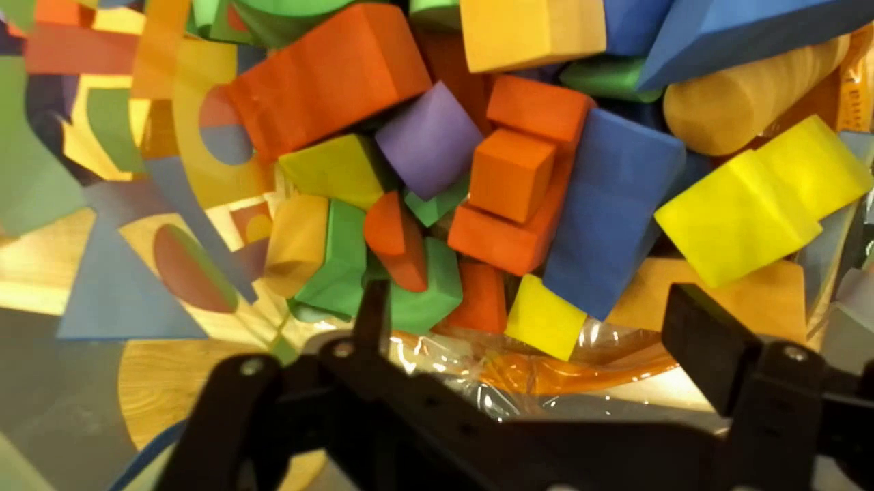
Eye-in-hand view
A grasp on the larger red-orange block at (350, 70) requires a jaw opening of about 3.7 centimeters.
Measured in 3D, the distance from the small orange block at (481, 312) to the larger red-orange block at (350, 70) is 13.6 centimeters.
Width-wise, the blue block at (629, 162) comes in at 4.2 centimeters.
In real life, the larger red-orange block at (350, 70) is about 8.0 centimeters long.
